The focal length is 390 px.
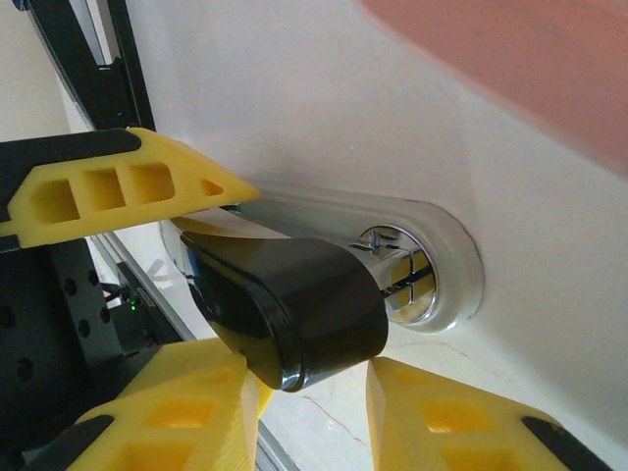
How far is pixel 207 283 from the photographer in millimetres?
92

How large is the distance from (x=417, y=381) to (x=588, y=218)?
4.4 centimetres

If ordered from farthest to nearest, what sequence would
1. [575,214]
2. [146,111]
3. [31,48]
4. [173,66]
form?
[31,48], [146,111], [173,66], [575,214]

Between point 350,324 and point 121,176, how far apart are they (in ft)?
0.231

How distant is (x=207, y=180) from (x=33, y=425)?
8.8 cm

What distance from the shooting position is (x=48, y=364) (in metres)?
0.123

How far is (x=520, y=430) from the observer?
6.0 centimetres

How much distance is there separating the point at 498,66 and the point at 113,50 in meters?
0.223

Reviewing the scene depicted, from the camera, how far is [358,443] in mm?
153

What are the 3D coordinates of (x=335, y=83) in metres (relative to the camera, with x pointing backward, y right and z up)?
(-0.107, 0.006, 0.042)

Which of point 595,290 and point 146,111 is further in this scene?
point 146,111

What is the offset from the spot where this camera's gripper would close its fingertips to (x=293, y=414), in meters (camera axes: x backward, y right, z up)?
(-0.101, -0.011, -0.057)

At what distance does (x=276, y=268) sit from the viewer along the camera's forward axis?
7.8 centimetres

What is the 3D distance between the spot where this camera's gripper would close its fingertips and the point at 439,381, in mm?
30

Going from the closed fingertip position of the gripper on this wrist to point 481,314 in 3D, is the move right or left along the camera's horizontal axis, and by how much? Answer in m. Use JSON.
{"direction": "right", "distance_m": 0.039}

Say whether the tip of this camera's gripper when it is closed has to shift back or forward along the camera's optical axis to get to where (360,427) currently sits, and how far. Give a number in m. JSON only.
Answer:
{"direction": "forward", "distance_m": 0.055}

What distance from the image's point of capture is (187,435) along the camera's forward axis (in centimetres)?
5.9

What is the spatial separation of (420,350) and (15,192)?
11.3 cm

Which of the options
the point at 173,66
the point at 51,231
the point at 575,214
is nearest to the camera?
the point at 575,214

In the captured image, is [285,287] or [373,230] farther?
[373,230]

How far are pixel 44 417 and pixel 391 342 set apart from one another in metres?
0.108

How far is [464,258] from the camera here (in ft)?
0.298

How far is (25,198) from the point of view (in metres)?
0.091

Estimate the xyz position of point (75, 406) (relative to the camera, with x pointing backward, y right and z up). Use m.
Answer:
(-0.117, -0.073, -0.052)

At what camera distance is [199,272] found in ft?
0.314

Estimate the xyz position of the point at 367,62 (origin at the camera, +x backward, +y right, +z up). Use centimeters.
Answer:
(-9.6, 1.4, 4.3)

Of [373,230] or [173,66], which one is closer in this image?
[373,230]
